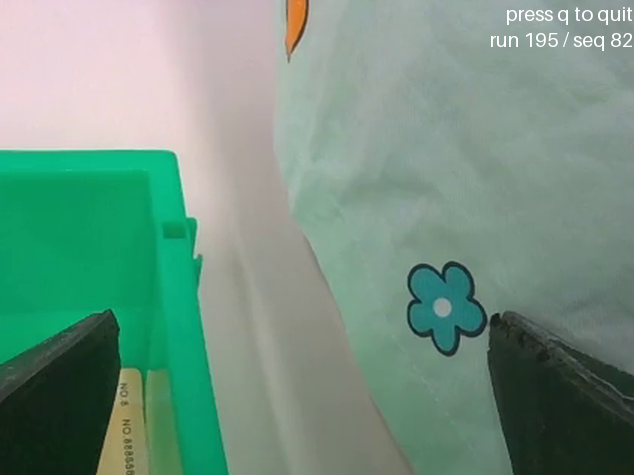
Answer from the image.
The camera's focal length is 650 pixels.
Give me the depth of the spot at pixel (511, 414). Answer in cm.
The spot at pixel (511, 414) lies at roughly 13.0 centimeters from the camera.
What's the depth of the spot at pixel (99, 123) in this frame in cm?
Seen from the camera, the spot at pixel (99, 123) lies at a depth of 33.4 centimeters.
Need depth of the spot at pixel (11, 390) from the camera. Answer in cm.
The spot at pixel (11, 390) lies at roughly 9.5 centimeters from the camera.
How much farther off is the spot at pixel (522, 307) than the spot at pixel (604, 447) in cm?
Compared with the spot at pixel (604, 447), the spot at pixel (522, 307) is farther from the lens by 3.9 centimeters.
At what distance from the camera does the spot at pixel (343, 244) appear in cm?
From the lens, the spot at pixel (343, 244) is about 19.9 centimeters away.
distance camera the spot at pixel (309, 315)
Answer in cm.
In this image, the depth of the spot at pixel (309, 315) is roughly 28.2 centimeters.
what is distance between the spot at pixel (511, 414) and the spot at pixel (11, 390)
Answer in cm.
The spot at pixel (511, 414) and the spot at pixel (11, 390) sit about 9.3 centimeters from each other.
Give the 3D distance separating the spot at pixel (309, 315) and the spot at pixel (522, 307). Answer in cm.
Measured in 3D, the distance from the spot at pixel (309, 315) to the spot at pixel (522, 307) is 15.9 centimeters.
